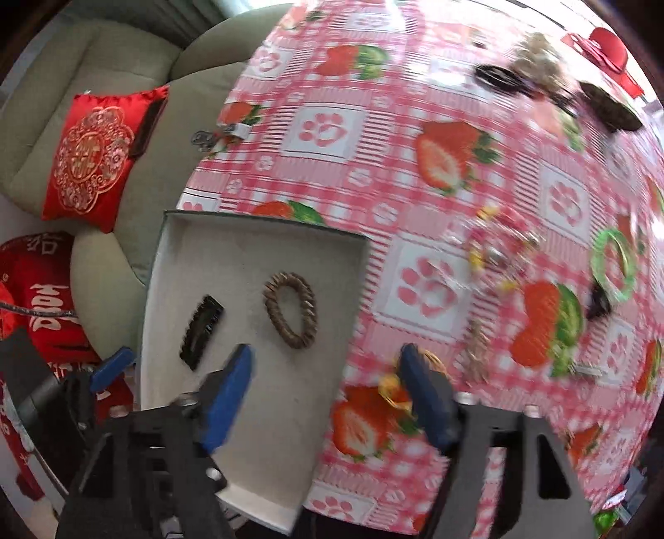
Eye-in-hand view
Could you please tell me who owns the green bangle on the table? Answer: Sorry, the photo can't show that.
Find the depth of the surface at <341, 77>. Answer: That's 22.2 centimetres.
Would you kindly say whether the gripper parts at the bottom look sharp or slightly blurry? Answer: They look slightly blurry.
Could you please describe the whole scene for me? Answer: A table with a strawberry-patterned, pink and white checked cloth holds a shallow pale tray and a scattering of hair accessories and bracelets. A greenish-grey padded seat with red cushions stands to the left. Black gripper parts with blue tips reach in from the bottom of the view.
